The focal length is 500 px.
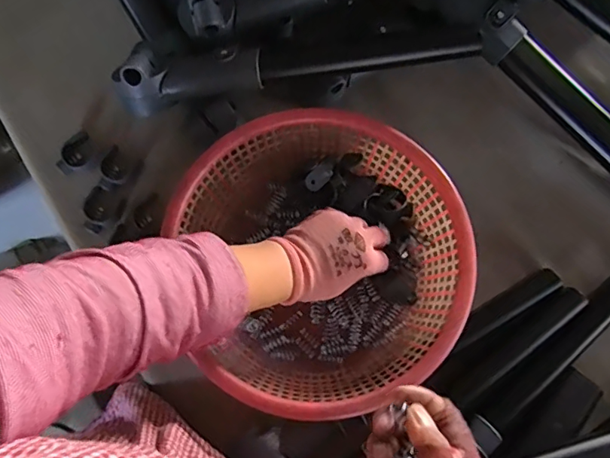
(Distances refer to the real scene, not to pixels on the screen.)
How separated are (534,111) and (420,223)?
0.220 meters

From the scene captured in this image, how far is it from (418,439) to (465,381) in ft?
0.805

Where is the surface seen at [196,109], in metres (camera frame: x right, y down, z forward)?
(-0.122, -0.135, 0.567)

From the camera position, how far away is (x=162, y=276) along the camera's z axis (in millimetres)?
344

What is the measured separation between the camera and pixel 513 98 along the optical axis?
2.040 ft

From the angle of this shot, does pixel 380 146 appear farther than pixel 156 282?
Yes

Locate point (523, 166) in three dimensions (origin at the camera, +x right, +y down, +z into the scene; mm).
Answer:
(270, -77, 619)

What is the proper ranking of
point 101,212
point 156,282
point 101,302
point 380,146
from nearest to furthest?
point 101,302, point 156,282, point 380,146, point 101,212

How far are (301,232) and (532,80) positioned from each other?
35.0 cm

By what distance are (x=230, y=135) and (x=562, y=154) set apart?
408 mm

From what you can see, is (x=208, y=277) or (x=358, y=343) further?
(x=358, y=343)

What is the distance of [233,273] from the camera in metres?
0.386

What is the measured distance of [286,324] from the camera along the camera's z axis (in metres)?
0.558

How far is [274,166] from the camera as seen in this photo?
1.886 ft

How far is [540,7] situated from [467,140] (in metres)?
0.193

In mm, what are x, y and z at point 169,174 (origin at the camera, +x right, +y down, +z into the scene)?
(-160, -65, 596)

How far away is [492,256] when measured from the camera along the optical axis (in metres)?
0.588

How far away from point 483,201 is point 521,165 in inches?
2.70

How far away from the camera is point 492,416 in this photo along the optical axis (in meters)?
0.511

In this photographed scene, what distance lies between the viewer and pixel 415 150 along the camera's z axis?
1.690 feet

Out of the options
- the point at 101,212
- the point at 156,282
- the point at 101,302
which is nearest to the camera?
the point at 101,302

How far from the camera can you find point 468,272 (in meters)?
0.491

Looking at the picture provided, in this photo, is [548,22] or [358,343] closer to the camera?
[358,343]
